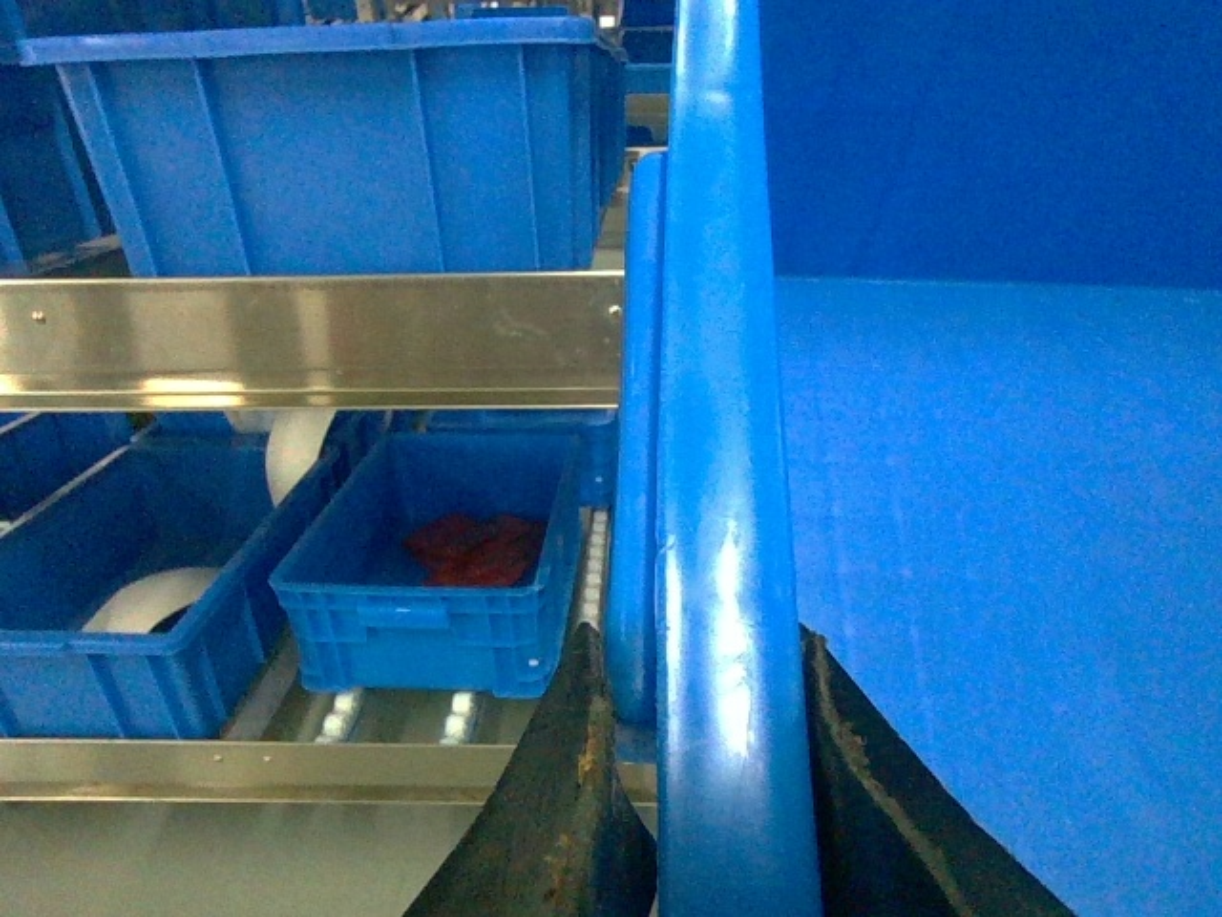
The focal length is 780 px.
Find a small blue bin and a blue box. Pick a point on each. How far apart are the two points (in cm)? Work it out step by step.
Small blue bin: at (371, 629), depth ≈ 89.1 cm
Blue box: at (384, 148), depth ≈ 49.1 cm
Offset in the image plane ≈ 41.2 cm
Depth offset = 89.1 - 49.1 = 40.0 cm
Total distance = √(offset in the image plane² + depth offset²) = √(41.2² + 40.0²) = 57.4 cm
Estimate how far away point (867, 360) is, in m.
0.290
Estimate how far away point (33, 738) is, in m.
0.775
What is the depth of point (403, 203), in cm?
50.8
